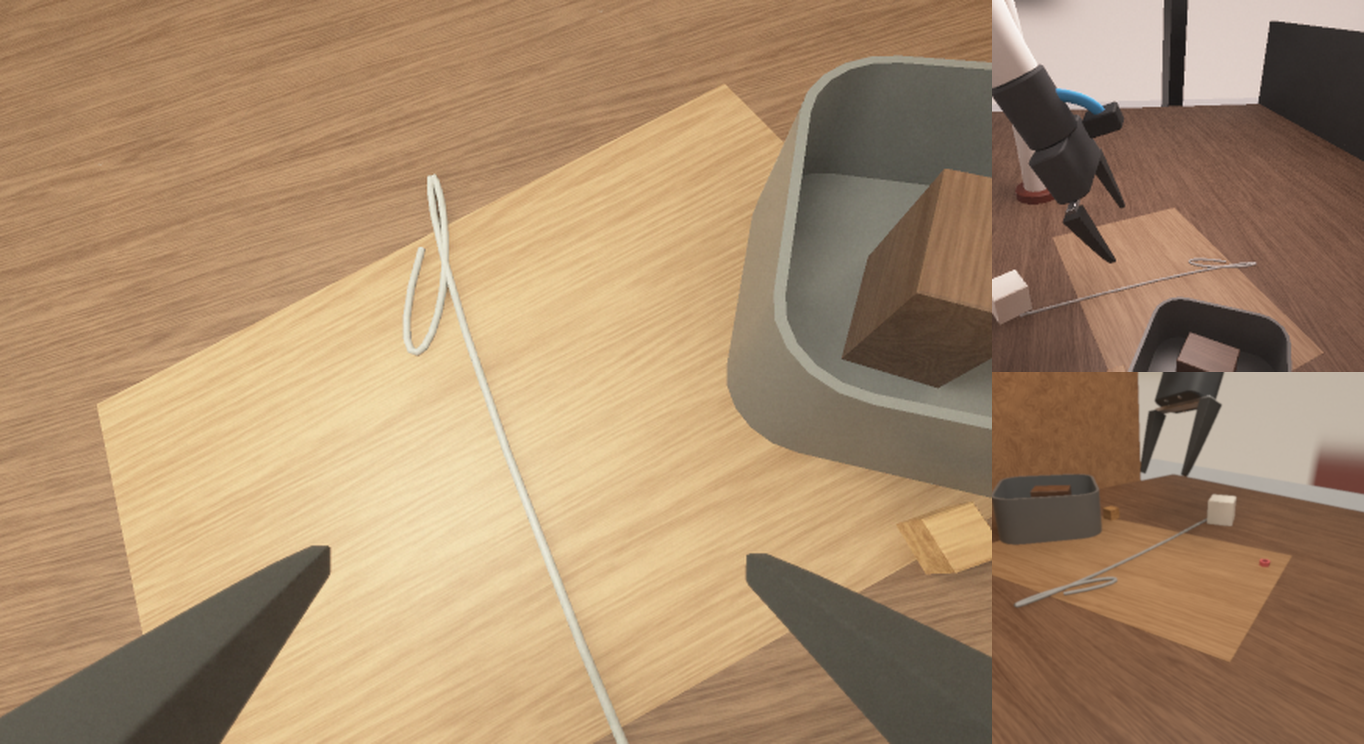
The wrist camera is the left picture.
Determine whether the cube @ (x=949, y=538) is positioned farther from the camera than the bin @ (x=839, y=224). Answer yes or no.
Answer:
No
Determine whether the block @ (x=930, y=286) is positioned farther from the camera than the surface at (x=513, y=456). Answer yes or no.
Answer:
No
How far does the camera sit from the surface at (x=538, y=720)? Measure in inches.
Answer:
9 in or so.
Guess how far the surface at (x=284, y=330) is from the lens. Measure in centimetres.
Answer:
Maybe 31 cm.
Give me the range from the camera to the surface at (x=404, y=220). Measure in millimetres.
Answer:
I'd estimate 323 mm.
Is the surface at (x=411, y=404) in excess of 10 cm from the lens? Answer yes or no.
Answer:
Yes
